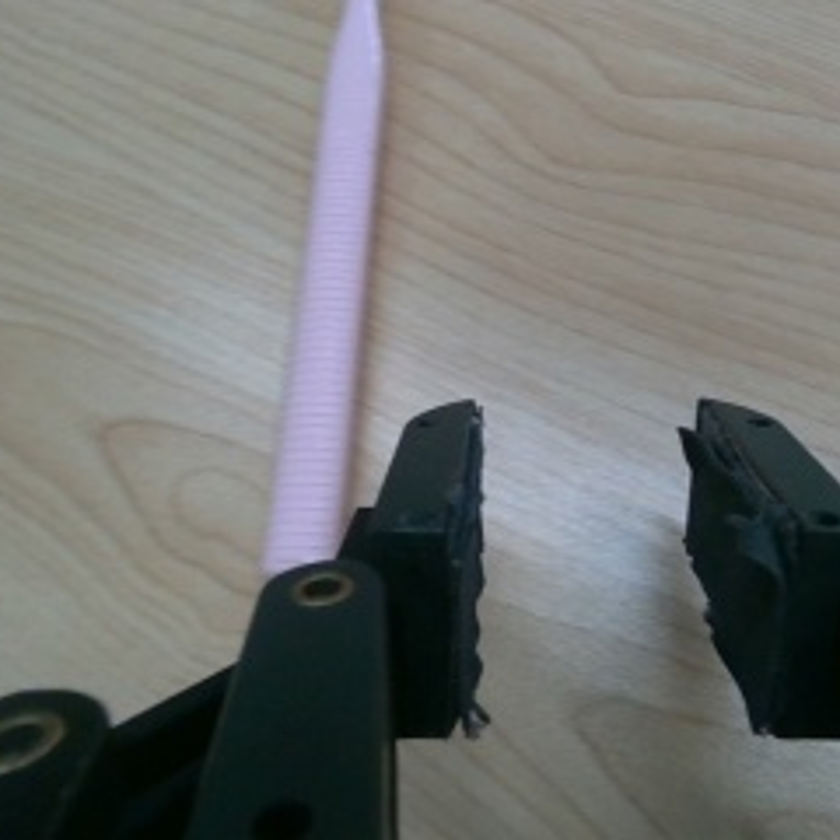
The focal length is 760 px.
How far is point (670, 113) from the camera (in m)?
0.165
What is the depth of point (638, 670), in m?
0.118
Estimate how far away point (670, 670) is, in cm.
11.8
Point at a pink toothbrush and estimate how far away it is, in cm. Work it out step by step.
Location: (330, 299)
Endpoints: (302, 284), (364, 292)
Size in pixels = √((364 − 302)² + (292 − 284)²) = 63 px
Physical size ≈ 1.2 cm
Depth = focal length × physical size ÷ size in pixels = 760 × 1.2 ÷ 63 = 14.5 cm
